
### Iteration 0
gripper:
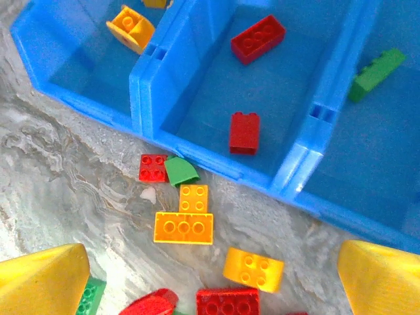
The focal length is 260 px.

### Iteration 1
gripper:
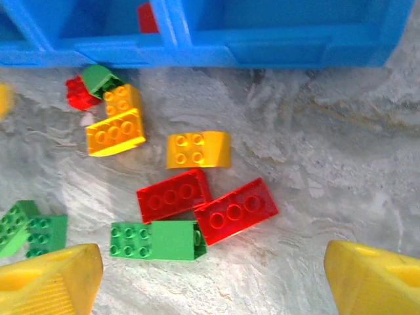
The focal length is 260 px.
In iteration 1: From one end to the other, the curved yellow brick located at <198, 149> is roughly 6.0 cm.
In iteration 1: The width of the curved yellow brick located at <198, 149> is 3.1 cm.
